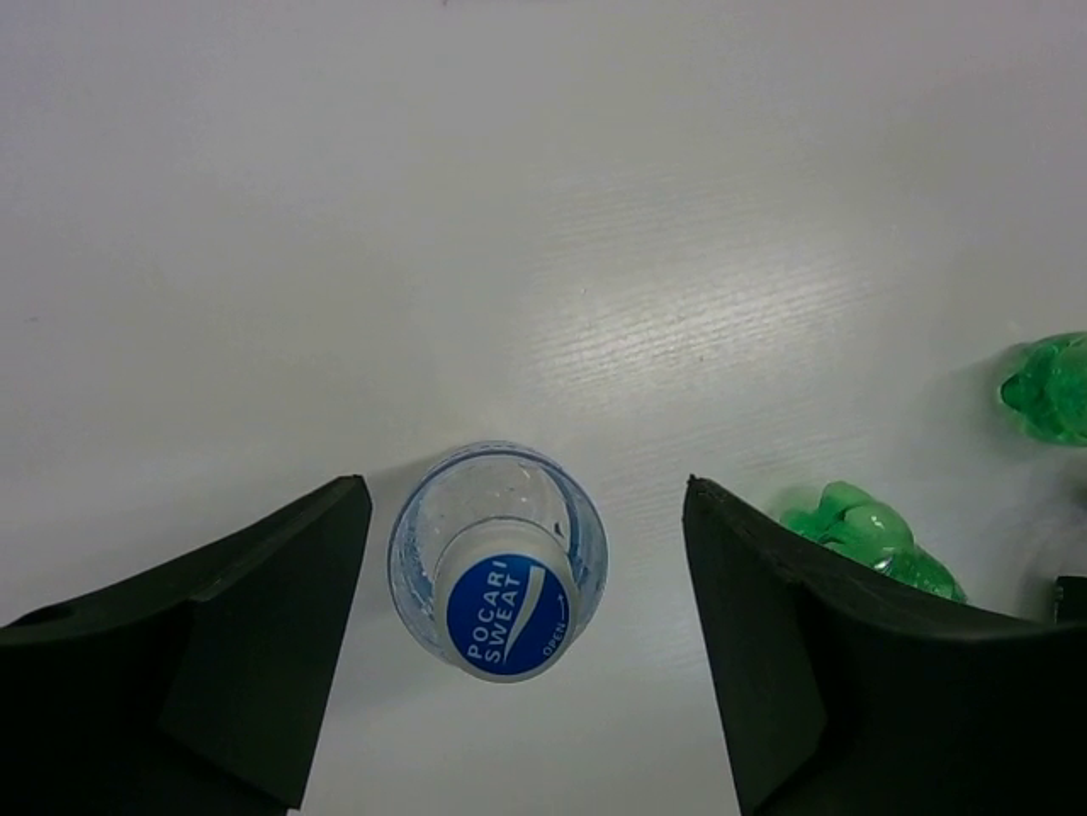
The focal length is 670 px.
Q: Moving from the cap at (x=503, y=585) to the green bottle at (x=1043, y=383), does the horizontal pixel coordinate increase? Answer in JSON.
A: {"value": "yes"}
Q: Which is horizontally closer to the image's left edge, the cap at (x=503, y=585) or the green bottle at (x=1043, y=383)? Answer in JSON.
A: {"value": "the cap"}
